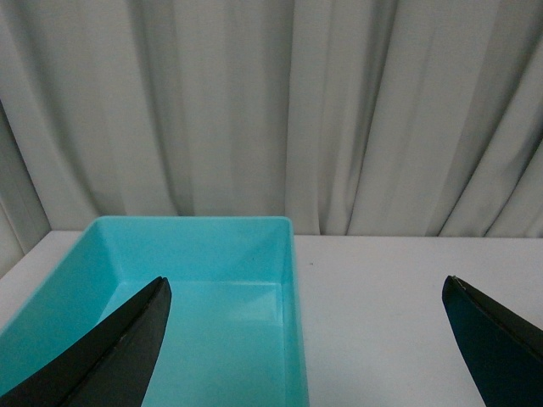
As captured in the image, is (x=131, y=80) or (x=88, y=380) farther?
(x=131, y=80)

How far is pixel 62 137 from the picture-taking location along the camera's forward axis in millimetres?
461

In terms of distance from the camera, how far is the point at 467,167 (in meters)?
0.493

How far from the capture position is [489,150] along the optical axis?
0.461 meters

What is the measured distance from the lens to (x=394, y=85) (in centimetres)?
41.7

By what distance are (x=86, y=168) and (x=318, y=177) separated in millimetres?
342

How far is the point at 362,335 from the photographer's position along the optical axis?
39.1cm

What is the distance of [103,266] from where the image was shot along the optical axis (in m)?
0.421

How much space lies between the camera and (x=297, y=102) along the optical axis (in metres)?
0.427

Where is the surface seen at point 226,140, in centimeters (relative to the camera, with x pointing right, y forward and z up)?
(-6.2, 46.4, 9.3)

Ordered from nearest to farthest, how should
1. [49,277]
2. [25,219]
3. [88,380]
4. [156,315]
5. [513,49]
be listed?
1. [88,380]
2. [156,315]
3. [49,277]
4. [513,49]
5. [25,219]

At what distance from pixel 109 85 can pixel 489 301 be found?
457 mm

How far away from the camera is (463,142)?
0.469 metres

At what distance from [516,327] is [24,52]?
517 millimetres

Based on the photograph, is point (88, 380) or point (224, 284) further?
point (224, 284)

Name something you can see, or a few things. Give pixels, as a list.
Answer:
- turquoise bin (204,246)

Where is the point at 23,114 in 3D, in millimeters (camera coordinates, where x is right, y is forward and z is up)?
(-320, 433, 122)

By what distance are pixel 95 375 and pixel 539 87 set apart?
1.734 ft
